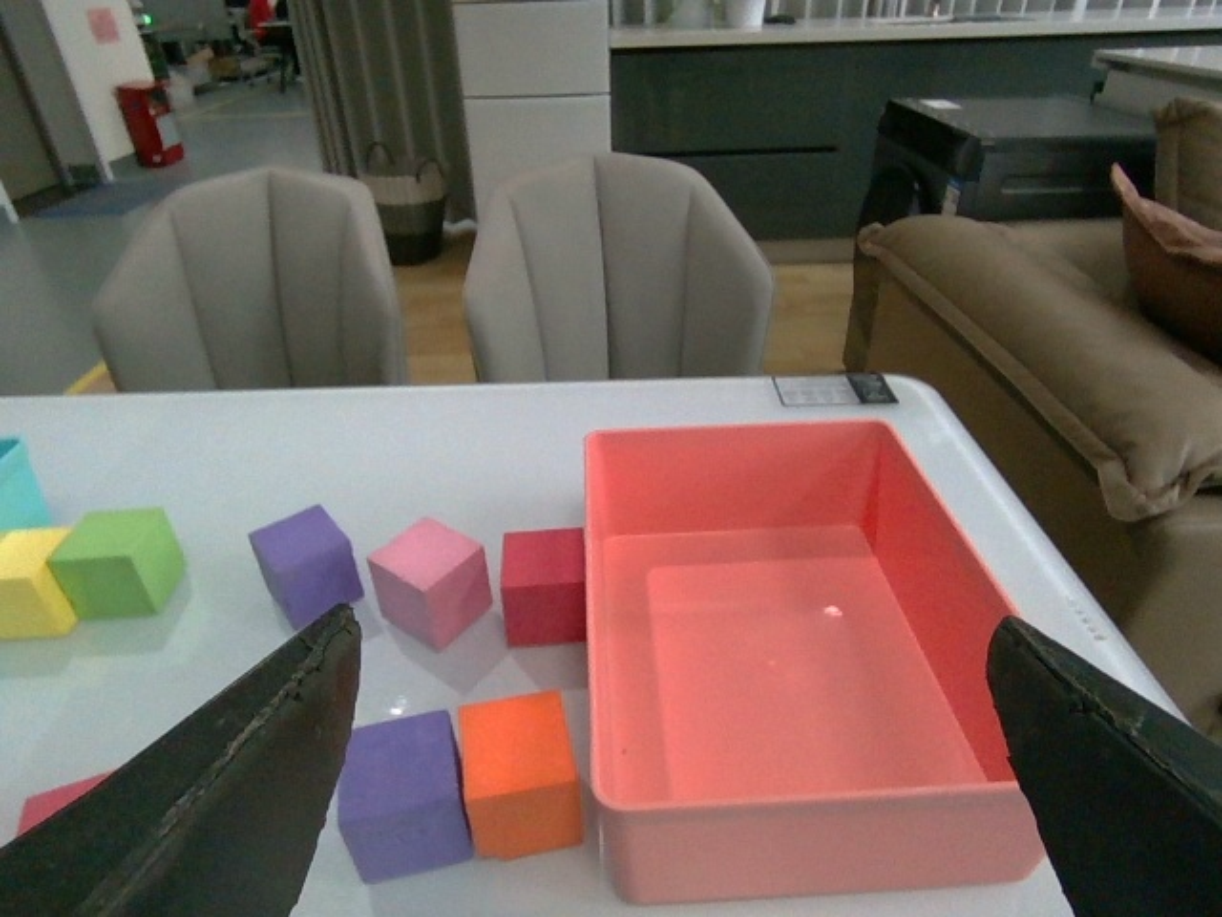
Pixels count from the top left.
Input: Width across the blue block seen at [405, 826], please.
Output: 59 millimetres.
Input: How far does the camera sit from the blue block seen at [405, 826]?
Output: 385 millimetres.
